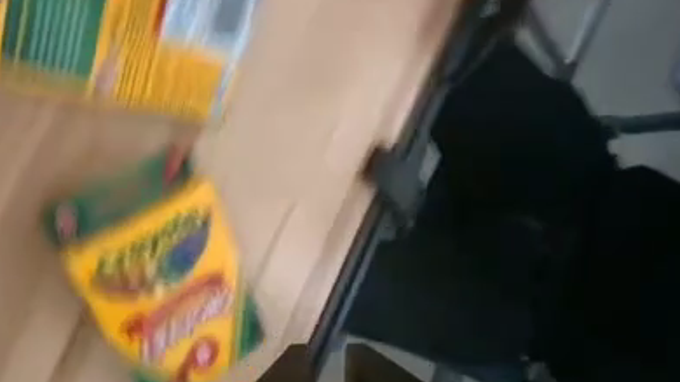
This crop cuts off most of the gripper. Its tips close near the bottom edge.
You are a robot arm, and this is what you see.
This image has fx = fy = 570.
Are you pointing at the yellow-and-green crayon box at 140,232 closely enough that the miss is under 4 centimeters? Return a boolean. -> False
